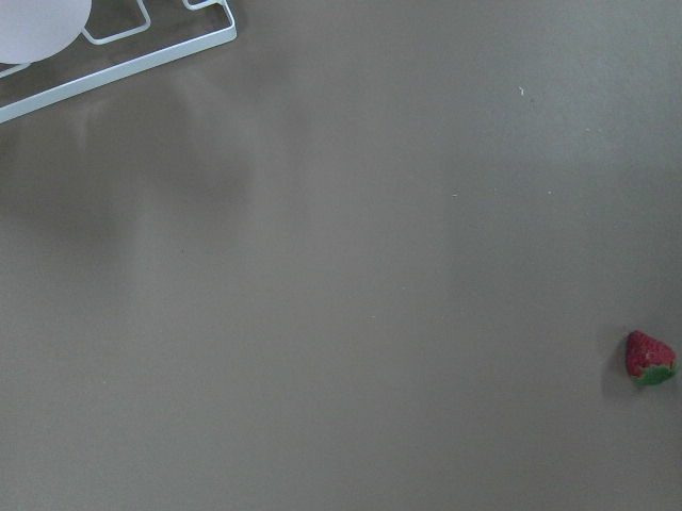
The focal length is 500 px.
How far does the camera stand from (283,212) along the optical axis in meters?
0.355

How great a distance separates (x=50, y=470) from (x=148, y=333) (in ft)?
0.331

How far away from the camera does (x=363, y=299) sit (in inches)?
13.72

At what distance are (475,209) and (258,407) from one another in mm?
210

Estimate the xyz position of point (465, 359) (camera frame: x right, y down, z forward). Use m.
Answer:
(0.086, 0.071, 0.347)

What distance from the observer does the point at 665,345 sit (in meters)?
0.339

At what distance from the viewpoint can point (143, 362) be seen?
32.7 centimetres

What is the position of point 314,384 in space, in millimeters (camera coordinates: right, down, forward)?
(-18, 85, 334)

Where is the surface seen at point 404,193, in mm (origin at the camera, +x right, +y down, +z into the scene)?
(46, -48, 366)

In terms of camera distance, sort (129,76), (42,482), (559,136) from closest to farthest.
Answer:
(42,482) < (129,76) < (559,136)

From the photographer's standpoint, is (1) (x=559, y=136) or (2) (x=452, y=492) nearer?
(2) (x=452, y=492)

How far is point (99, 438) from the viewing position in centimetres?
31.5

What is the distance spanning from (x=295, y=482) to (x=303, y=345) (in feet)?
0.289

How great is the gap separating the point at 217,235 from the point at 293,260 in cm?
5.6

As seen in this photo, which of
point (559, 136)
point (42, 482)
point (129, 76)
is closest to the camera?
point (42, 482)

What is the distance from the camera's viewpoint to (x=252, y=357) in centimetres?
33.4

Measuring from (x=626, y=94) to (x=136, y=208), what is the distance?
1.279ft

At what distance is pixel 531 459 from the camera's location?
1.110 feet

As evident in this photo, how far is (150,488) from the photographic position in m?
0.313

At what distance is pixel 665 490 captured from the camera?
343mm

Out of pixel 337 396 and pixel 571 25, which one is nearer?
pixel 337 396

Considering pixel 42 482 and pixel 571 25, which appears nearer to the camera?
pixel 42 482

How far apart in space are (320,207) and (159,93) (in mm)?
145
